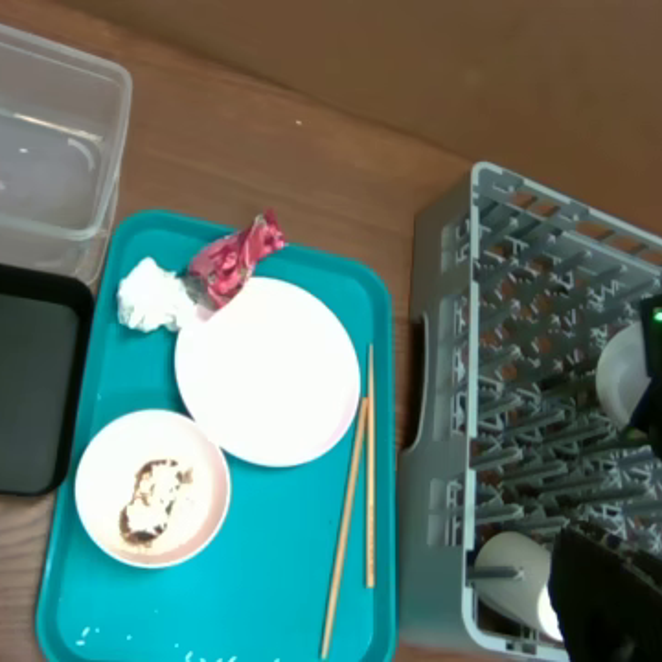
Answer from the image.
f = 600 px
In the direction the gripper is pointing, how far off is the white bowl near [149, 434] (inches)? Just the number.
13.1
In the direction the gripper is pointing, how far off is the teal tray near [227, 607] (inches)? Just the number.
10.7
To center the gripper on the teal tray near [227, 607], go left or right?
left
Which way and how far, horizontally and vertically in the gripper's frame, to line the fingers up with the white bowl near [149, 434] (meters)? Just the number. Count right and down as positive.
[-0.098, 0.219]
